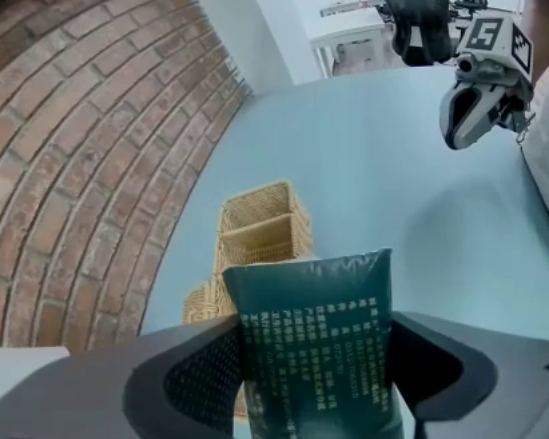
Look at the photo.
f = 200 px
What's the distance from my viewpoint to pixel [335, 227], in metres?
0.325
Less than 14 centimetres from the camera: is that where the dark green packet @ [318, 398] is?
yes
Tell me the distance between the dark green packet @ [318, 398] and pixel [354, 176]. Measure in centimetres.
35.2
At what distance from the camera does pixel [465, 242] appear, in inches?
8.3
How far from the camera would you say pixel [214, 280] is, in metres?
0.272
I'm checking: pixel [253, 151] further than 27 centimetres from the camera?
yes
